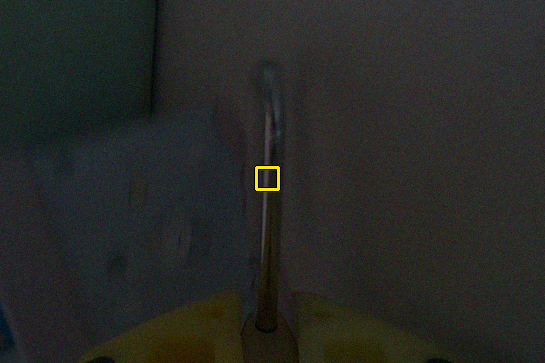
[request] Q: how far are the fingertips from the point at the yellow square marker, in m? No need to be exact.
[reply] roughly 0.03m
